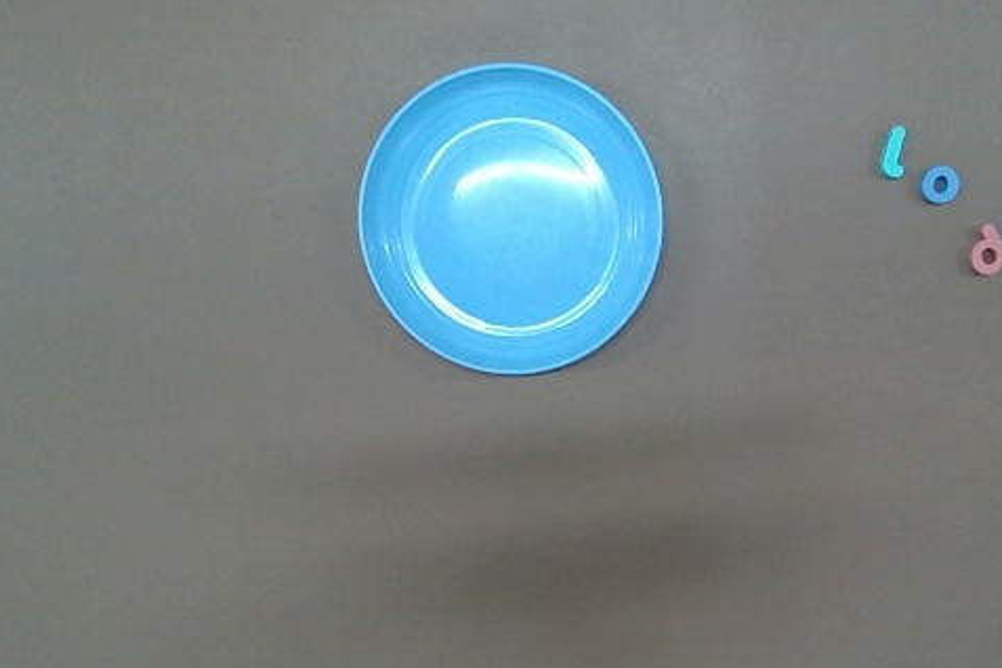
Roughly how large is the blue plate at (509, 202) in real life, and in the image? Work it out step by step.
Real size ~ 19.9 cm
Edge pixels: (511, 64), (511, 372)
Apparent size = 372 - 64 = 308 px
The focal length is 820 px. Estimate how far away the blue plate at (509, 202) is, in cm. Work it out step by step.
Depth = focal length * real size / apparent size = 820 * 19.9 / 308 = 53.0 cm
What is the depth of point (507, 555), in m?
0.598
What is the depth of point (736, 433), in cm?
58.5
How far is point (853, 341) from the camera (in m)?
0.574
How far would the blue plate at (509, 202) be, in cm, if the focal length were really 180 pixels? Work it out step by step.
Depth = focal length * real size / apparent size = 180 * 19.9 / 308 = 11.6 cm
